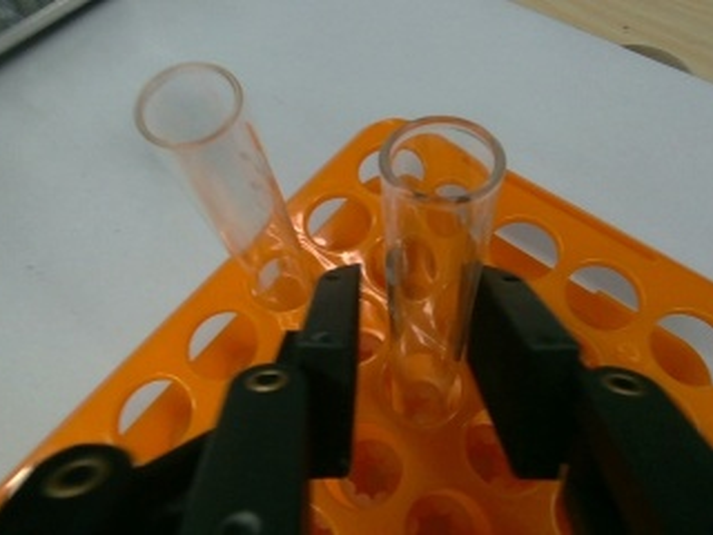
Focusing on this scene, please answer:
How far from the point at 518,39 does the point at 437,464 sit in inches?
8.18

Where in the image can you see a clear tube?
(435,290)

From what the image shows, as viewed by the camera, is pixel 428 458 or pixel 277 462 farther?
pixel 428 458

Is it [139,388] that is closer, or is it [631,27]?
[139,388]

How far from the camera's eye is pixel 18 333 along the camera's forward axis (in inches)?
7.07

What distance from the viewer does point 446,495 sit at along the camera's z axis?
0.327ft

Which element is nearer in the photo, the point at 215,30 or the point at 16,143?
the point at 16,143

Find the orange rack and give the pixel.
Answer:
(676,335)

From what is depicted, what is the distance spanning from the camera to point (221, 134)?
0.211 feet

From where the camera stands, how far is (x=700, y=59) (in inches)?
9.57

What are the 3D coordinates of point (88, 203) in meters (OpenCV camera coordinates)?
(-0.113, -0.027, 0.205)

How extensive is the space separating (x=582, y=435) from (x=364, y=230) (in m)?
0.081

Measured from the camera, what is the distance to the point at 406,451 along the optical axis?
105 millimetres

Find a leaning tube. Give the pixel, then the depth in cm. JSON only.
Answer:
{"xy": [219, 177], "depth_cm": 7.2}

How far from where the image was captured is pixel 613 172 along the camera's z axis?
0.191m

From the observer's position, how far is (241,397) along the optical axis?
0.219ft

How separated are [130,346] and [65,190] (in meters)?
0.083

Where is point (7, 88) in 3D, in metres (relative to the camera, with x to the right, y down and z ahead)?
(-0.173, -0.089, 0.242)

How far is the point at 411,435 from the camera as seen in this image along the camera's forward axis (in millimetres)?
106

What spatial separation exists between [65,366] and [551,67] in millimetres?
235
